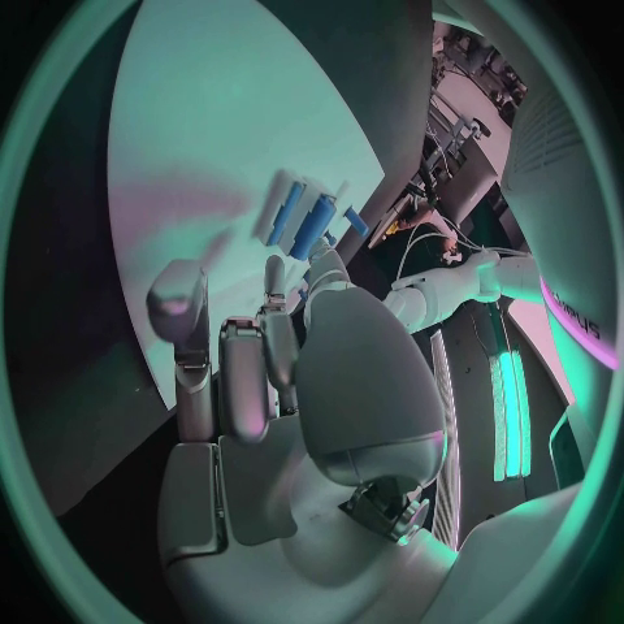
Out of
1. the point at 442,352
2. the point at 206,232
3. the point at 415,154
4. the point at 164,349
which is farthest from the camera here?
the point at 442,352

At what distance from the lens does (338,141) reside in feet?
0.44

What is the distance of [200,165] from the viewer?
2.69 inches

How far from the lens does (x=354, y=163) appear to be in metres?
0.18

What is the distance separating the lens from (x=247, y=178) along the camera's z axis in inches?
3.89

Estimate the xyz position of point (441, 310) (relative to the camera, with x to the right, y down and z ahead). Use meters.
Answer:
(0.330, -0.002, 0.356)

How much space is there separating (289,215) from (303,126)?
0.06 meters

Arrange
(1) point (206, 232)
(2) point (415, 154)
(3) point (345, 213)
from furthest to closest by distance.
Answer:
(2) point (415, 154), (3) point (345, 213), (1) point (206, 232)

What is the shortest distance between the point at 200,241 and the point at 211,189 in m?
0.03

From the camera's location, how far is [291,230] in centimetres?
16.2

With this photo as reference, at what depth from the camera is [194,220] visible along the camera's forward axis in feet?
0.29

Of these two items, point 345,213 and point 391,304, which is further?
point 391,304

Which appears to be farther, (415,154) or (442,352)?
(442,352)

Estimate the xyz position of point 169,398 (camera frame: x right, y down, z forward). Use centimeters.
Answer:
(-21.7, 11.0, 21.2)

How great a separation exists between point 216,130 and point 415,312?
412 mm

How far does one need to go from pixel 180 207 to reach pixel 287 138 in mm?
78

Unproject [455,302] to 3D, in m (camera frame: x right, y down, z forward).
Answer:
(0.392, -0.019, 0.363)

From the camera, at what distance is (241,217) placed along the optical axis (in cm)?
12.0

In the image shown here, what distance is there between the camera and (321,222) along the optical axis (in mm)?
160

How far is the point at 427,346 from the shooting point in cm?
253.1

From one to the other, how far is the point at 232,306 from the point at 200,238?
0.352 feet

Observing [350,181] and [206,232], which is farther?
[350,181]

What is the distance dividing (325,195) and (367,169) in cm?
13.1
